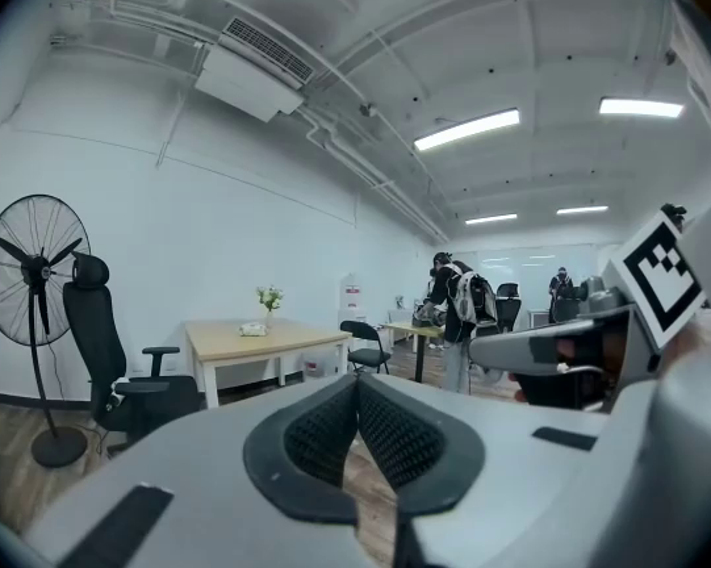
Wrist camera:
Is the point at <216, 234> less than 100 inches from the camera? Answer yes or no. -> yes
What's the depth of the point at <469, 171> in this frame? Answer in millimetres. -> approximately 3613 millimetres
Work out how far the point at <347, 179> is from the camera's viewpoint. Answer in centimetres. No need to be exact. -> approximately 296 centimetres
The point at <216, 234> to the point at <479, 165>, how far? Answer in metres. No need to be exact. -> approximately 4.65 metres
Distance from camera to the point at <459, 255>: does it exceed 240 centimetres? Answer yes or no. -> yes
